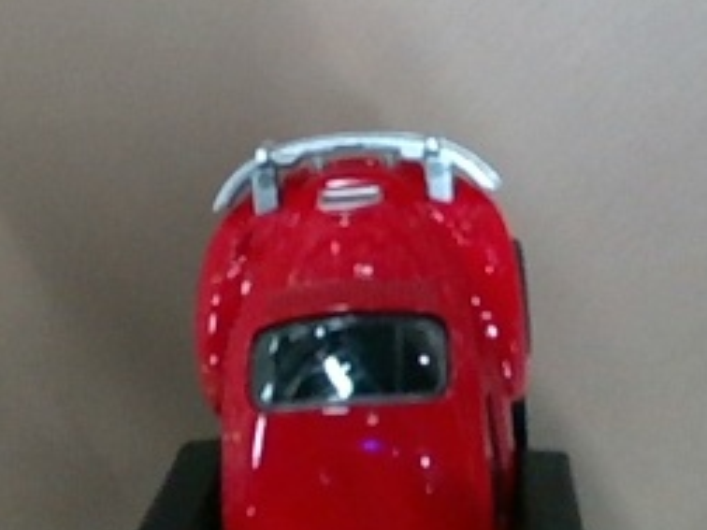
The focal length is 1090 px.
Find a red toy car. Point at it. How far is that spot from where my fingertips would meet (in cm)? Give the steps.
Where the fingertips would meet: at (381, 514), depth ≈ 16.4 cm
Red toy car: at (363, 304), depth ≈ 13.6 cm
Ahead = object depth - fingertip depth = 13.6 - 16.4 = -2.8 cm
Right of the fingertips ≈ 0.0 cm
Down from the fingertips ≈ -3.7 cm
Distance = √(ahead² + right² + down²) = √((-2.8)² + 0.0² + (-3.7)²) = 4.6 cm
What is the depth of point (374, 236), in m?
0.147
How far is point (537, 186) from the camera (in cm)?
20.3
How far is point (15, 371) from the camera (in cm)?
20.1
